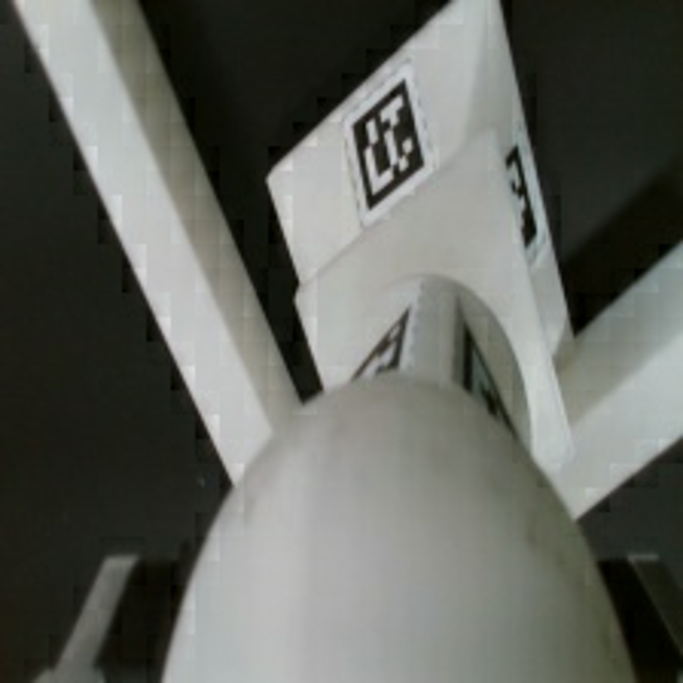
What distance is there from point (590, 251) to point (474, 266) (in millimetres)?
84

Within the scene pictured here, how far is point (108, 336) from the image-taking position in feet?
0.678

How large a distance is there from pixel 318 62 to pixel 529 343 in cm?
9.5

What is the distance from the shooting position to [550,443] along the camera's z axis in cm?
13.1

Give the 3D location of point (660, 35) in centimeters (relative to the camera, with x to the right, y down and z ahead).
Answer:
(10.7, -5.8, 16.4)

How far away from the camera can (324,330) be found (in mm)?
129

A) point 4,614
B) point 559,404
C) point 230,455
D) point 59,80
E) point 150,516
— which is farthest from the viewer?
point 4,614

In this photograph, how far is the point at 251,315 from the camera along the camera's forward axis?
18.4cm

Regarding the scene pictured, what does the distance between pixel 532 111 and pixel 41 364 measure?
0.691 feet

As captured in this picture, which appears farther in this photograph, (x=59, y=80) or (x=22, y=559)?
(x=22, y=559)

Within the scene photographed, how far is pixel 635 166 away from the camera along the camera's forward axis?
174 mm

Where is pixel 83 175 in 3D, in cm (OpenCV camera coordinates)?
(-10.4, -3.6, 19.2)

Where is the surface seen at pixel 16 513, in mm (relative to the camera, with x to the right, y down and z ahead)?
(-158, 48, 231)

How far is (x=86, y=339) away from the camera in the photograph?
0.208 meters

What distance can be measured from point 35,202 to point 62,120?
0.97 inches

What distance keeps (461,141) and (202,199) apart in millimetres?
93

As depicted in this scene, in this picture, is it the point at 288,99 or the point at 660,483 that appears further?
the point at 660,483

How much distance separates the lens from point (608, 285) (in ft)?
0.603

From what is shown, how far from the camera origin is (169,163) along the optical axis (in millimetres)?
162

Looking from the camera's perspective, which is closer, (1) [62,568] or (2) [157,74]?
(2) [157,74]

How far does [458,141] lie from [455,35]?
0.062 ft

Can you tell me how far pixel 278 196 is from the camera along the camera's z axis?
16.9 cm

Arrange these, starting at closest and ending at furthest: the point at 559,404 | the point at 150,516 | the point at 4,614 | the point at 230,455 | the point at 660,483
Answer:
the point at 559,404, the point at 230,455, the point at 660,483, the point at 150,516, the point at 4,614
